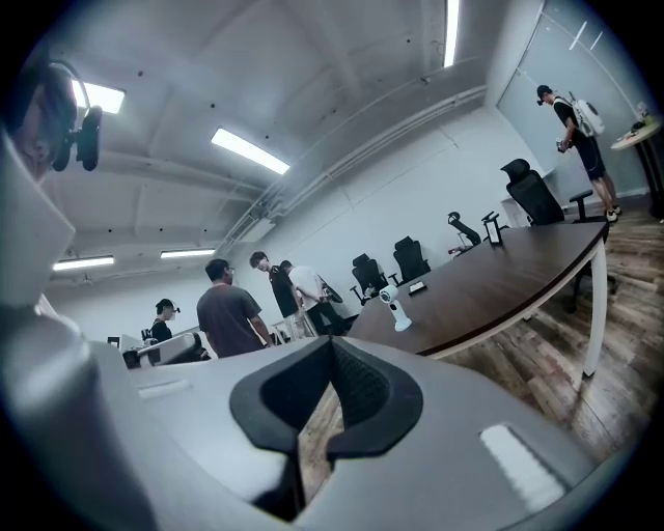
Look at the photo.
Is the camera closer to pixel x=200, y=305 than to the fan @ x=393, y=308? No
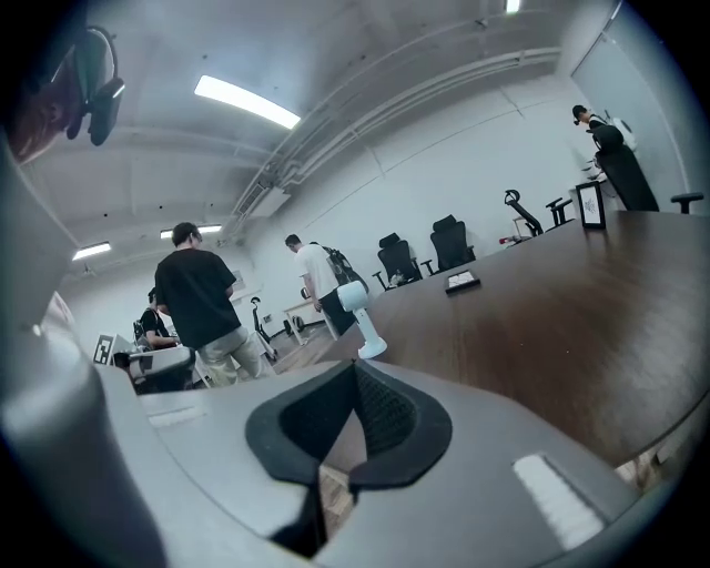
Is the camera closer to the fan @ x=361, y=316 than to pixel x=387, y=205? Yes
